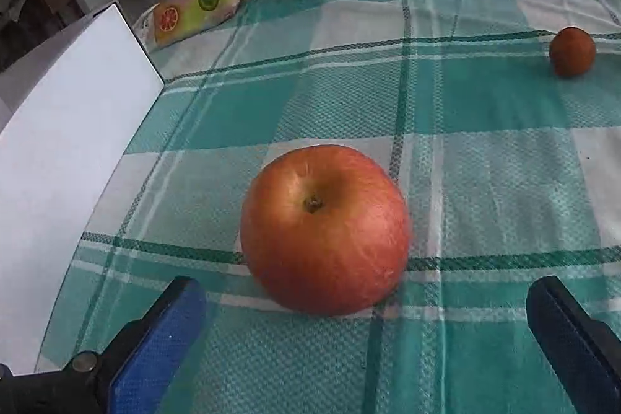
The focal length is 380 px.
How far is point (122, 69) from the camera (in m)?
0.268
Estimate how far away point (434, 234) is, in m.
0.165
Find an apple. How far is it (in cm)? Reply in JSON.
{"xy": [324, 227], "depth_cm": 12.1}
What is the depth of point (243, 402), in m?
0.132
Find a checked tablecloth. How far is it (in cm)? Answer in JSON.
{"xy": [544, 176], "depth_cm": 17.0}
